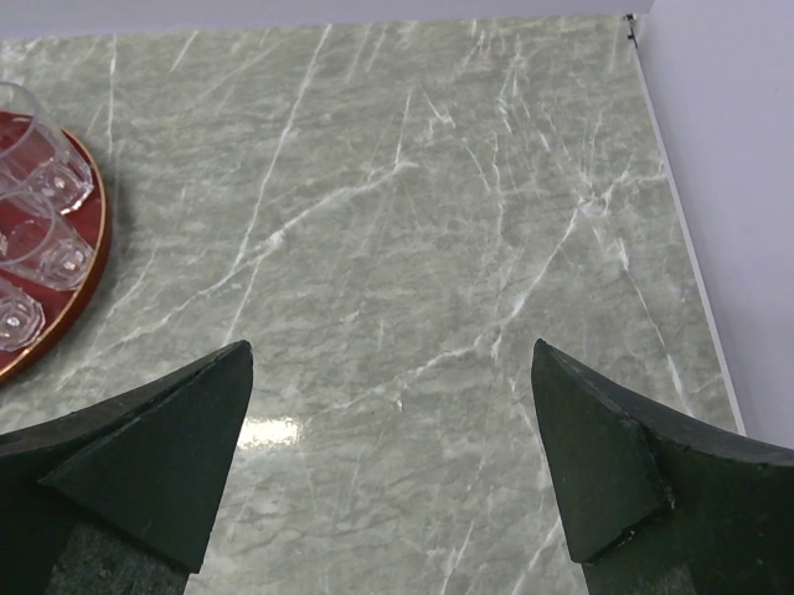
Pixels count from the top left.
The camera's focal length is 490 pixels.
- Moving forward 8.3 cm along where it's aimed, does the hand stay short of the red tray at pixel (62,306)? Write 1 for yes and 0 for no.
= 1
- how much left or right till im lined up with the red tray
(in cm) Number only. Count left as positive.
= 29.1
